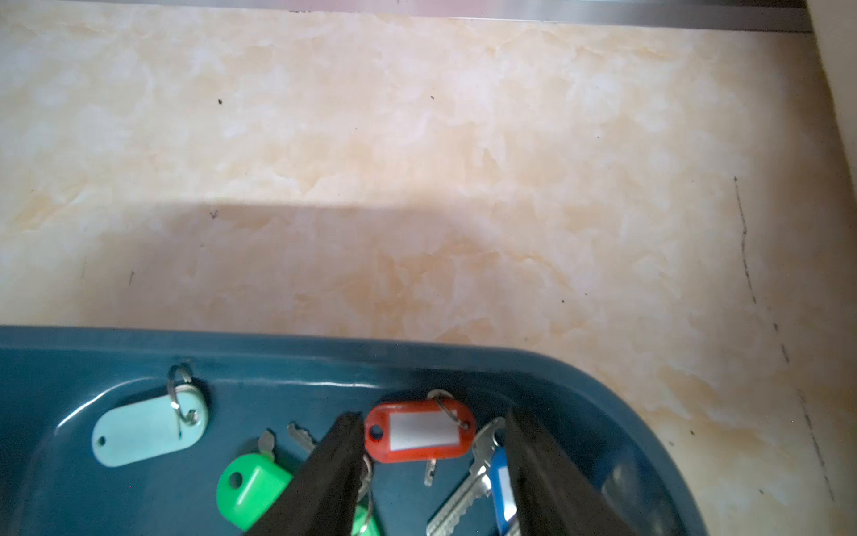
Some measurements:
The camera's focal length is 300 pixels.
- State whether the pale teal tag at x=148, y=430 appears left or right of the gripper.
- Pretty sure it's left.
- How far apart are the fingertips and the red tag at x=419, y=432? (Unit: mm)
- The gap is 34 millimeters.
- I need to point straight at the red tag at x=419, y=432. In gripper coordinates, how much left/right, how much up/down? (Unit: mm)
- It's 6 millimeters left and 27 millimeters down.
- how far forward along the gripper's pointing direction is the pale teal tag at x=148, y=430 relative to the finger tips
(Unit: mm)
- About 22 millimeters, forward only.
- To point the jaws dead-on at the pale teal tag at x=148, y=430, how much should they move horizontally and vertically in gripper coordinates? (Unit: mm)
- Move 123 millimeters left and 30 millimeters down.
